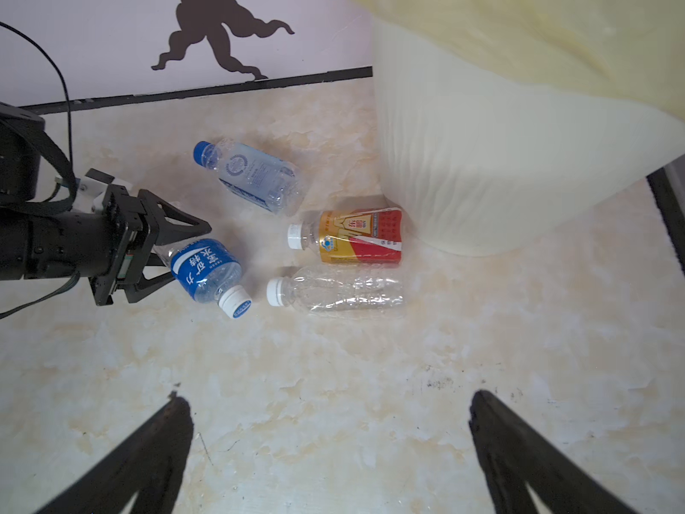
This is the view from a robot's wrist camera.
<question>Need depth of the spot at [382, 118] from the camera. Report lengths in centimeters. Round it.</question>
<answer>Roughly 24 centimeters.</answer>
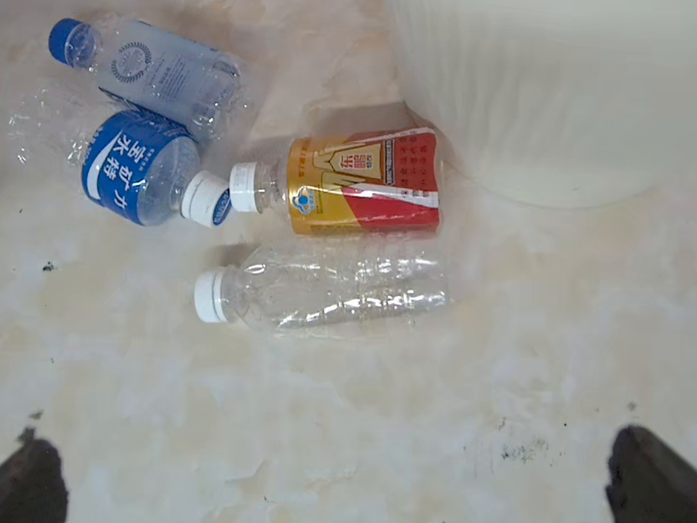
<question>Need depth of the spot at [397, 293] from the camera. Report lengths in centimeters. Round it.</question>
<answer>Roughly 37 centimeters.</answer>
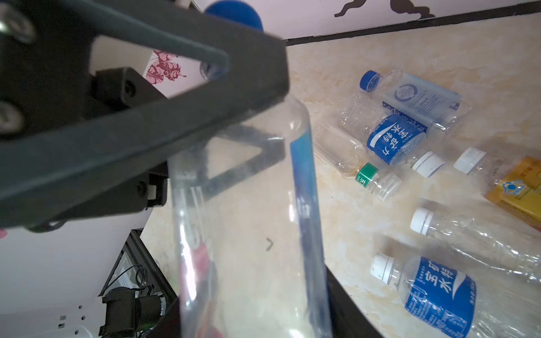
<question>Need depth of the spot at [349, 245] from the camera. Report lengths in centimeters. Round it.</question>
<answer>Roughly 31 centimeters.</answer>
